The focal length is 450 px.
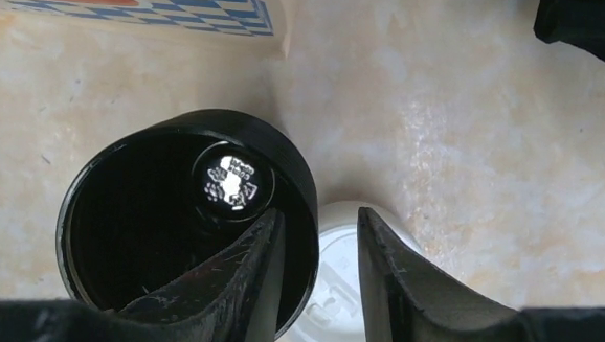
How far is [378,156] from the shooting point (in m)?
0.296

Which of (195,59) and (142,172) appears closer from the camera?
(142,172)

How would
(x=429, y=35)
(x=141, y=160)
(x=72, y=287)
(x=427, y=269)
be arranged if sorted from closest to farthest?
1. (x=427, y=269)
2. (x=72, y=287)
3. (x=141, y=160)
4. (x=429, y=35)

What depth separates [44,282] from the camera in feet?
1.056

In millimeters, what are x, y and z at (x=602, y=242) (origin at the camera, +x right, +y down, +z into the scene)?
(212, 50, 306)

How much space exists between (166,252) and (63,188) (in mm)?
145

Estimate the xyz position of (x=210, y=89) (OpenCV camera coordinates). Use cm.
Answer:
(-5.7, -5.2, 28.9)

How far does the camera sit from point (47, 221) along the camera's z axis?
31.2 centimetres

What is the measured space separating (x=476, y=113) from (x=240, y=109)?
6.04 inches

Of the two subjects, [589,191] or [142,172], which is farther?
[589,191]

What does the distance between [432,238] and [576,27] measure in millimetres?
169

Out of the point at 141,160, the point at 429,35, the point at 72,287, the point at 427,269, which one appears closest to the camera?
the point at 427,269

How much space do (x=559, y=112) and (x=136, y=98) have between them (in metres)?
0.275

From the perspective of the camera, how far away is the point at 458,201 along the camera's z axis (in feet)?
0.990

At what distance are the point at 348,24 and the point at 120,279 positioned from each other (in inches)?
7.58

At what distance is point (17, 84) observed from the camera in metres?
0.292

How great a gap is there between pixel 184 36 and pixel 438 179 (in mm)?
187

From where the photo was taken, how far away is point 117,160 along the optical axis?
0.164m

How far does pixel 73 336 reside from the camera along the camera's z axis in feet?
0.112

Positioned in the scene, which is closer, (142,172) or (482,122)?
(142,172)

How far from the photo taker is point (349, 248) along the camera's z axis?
0.265 m

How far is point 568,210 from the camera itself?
301mm

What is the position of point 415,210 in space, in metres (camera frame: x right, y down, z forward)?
(0.077, 0.027, 0.304)
